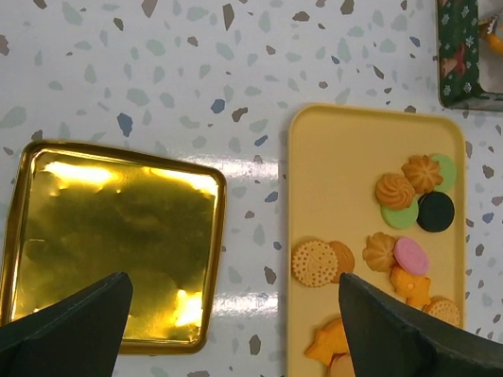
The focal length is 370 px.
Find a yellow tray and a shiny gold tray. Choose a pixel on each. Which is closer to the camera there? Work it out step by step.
Yellow tray: pixel (343, 148), depth ≈ 39.3 cm
Shiny gold tray: pixel (97, 211), depth ≈ 32.5 cm
Compare the depths: 32.5 < 39.3
Closer: shiny gold tray
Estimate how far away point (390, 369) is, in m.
0.10
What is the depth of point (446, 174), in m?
0.42
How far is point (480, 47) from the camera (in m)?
0.41
